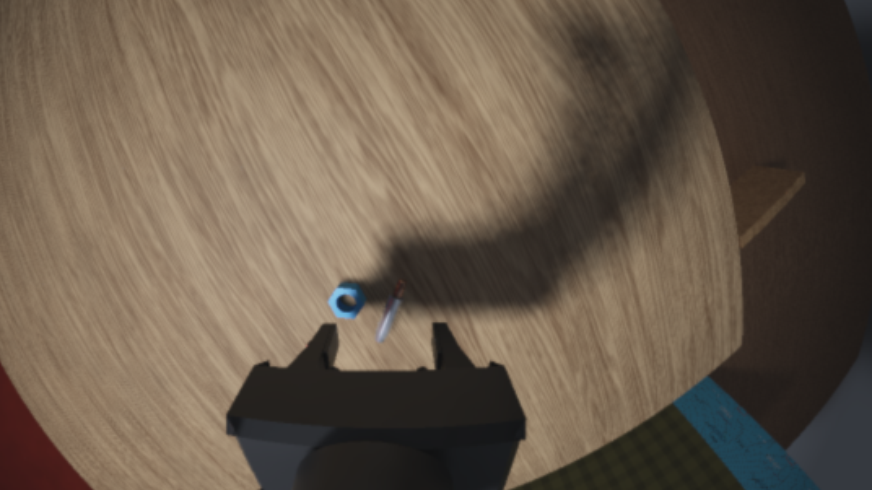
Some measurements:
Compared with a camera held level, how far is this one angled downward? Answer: 75°
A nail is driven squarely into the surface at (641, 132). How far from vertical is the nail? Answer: 0°
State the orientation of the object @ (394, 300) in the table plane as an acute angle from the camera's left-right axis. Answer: 68°
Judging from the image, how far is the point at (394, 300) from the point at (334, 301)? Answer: 4 cm
